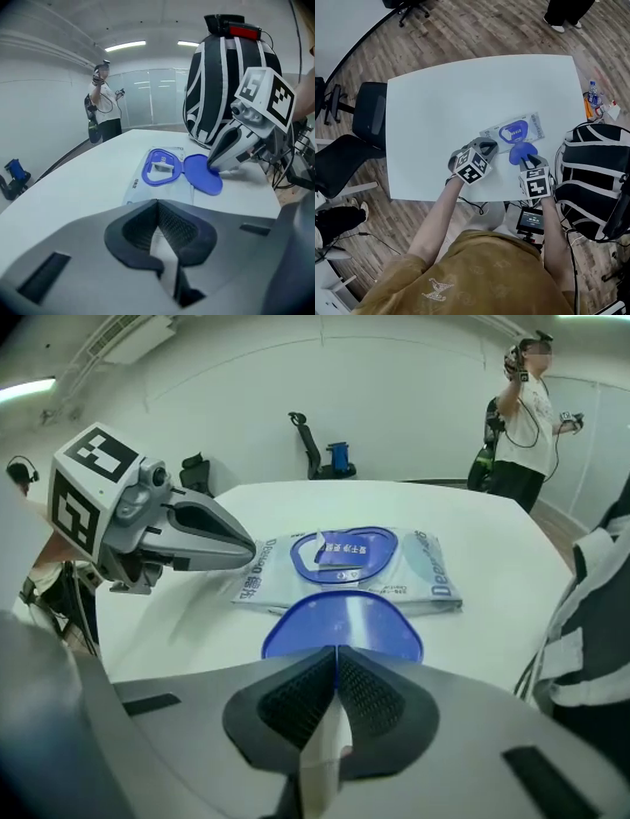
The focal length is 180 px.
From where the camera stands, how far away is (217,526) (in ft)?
0.57

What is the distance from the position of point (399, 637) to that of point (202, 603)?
8.35 inches

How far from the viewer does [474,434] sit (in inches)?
69.87

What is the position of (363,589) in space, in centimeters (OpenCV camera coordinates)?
(3.9, 1.9, 13.8)

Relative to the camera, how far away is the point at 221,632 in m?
0.16

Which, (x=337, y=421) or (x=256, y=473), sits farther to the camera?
(x=256, y=473)

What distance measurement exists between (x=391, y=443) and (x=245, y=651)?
9.674 ft

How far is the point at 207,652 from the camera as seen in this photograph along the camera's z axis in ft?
0.47

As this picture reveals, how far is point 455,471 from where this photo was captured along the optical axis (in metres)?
2.26

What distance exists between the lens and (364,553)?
6.26 inches

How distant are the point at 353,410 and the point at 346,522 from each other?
8.488 feet

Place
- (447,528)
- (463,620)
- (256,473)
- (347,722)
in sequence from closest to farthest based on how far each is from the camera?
(347,722) < (463,620) < (447,528) < (256,473)

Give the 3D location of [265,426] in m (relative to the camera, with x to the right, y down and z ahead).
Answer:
(-0.727, -1.874, 1.945)

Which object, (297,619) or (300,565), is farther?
(300,565)

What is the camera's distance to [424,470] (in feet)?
7.58

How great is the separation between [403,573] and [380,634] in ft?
0.19

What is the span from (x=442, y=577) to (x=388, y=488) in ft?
0.99

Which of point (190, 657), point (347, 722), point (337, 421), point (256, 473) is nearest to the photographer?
point (347, 722)

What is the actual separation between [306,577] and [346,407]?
2710 mm

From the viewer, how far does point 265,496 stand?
458mm

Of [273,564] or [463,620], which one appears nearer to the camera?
[463,620]

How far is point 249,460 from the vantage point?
7.307 feet

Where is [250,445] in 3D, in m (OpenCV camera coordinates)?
(-0.936, -1.680, 2.093)
